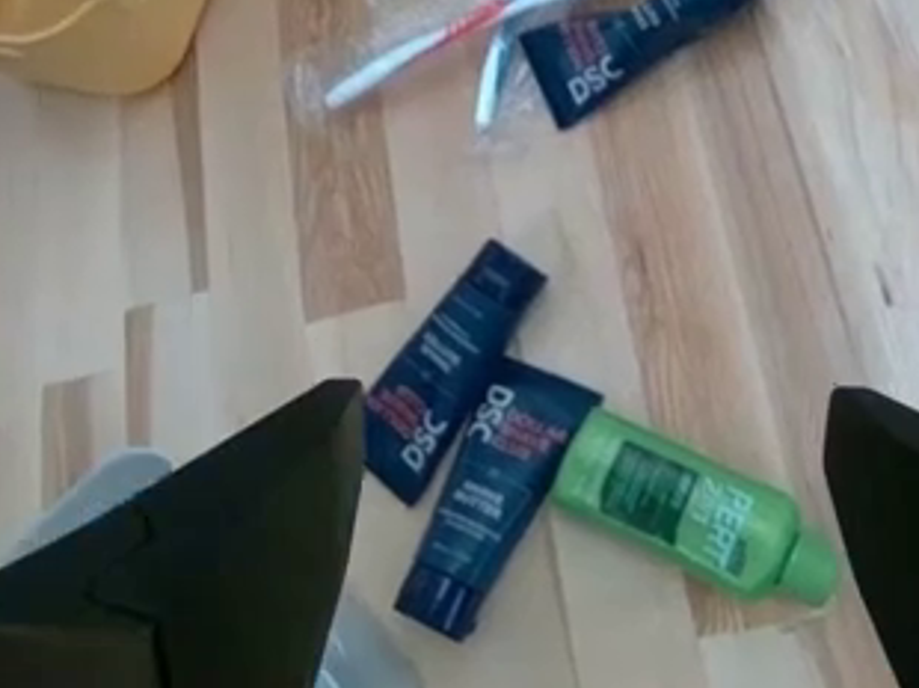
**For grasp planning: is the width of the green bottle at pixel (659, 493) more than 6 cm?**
No.

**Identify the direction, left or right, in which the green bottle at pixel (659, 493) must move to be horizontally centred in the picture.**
Left.

